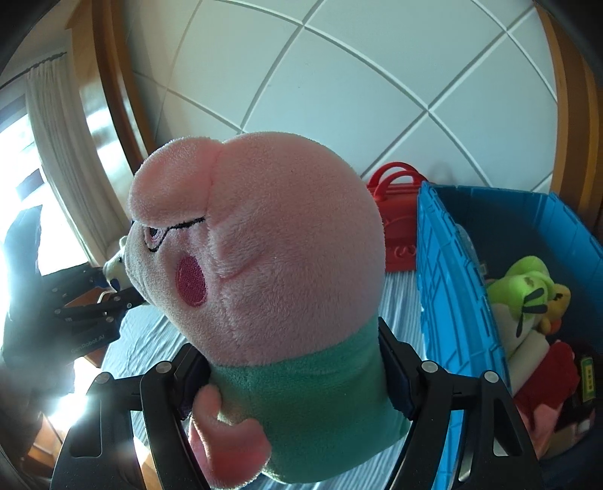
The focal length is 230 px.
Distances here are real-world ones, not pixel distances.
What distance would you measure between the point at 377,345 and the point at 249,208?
69mm

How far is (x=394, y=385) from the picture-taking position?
7.5cm

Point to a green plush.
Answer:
(528, 290)

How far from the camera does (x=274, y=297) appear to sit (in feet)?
0.198

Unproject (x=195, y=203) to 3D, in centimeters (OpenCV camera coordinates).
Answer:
(-2.9, -1.5, 6.1)

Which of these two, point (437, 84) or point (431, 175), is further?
point (431, 175)

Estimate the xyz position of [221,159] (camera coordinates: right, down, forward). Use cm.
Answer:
(-2.3, -3.0, 6.4)

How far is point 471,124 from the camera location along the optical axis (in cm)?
42.7

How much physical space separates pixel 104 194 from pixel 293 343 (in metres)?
2.031

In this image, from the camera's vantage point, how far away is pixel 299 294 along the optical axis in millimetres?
60

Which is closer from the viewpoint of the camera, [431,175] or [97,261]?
[431,175]

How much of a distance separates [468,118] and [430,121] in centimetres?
12.0

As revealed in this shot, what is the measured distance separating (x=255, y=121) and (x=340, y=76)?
12.51 inches

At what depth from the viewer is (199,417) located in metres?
0.065

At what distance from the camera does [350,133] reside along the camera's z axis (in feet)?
1.961

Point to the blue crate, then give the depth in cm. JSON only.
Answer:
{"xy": [449, 287], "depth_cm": 25.4}

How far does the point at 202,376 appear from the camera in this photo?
3.10 inches

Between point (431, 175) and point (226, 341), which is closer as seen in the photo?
point (226, 341)

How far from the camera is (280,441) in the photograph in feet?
0.225

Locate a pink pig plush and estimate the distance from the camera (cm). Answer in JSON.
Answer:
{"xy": [264, 245], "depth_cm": 6.1}
